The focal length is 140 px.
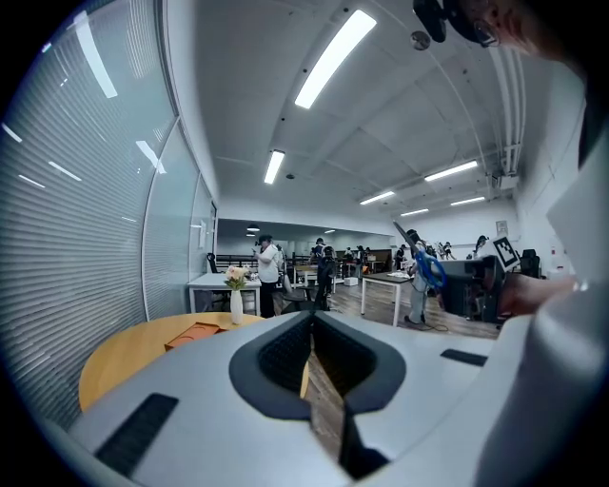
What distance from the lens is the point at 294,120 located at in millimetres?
2369

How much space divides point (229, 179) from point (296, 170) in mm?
2034

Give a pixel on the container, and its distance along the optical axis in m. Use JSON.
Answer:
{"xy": [195, 334], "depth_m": 0.488}

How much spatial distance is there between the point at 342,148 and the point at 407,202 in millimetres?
4502

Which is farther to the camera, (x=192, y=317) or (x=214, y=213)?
(x=214, y=213)

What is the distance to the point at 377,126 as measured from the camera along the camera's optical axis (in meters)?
2.369

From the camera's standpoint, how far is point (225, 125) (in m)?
2.105

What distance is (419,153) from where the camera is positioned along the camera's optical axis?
112.07 inches

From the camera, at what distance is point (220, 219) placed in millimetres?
3775

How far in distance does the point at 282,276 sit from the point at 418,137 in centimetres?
430.1

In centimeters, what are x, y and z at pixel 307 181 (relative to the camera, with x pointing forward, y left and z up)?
(486.7, -5.4, 219.3)

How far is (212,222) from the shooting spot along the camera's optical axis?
3.214 m

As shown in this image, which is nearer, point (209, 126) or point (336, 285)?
point (209, 126)

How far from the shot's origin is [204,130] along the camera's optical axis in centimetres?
147.8

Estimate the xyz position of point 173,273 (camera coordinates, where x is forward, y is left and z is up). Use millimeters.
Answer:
(1202, 1422, -330)

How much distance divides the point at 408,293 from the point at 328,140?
14.743ft

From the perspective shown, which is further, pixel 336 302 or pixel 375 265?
pixel 375 265

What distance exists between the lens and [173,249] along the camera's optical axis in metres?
1.216
